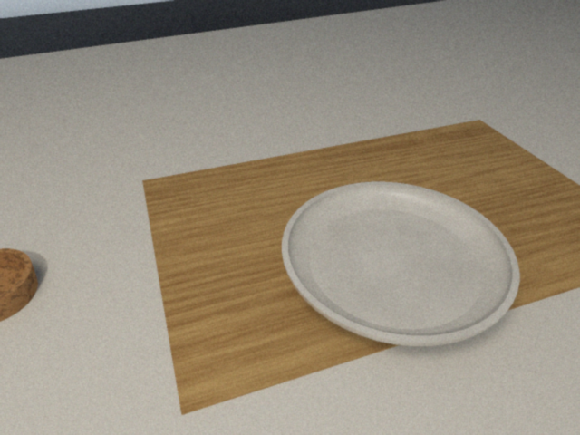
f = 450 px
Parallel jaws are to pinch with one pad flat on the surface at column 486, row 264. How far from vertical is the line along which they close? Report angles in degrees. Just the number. 24
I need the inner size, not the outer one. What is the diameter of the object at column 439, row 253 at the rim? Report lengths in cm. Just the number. 17.2
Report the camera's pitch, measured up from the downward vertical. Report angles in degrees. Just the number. 51
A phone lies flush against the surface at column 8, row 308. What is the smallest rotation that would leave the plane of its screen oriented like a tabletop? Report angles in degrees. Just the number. 84
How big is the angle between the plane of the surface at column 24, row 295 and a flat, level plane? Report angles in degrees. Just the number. 84
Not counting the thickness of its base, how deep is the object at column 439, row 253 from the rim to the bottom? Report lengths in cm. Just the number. 1.6
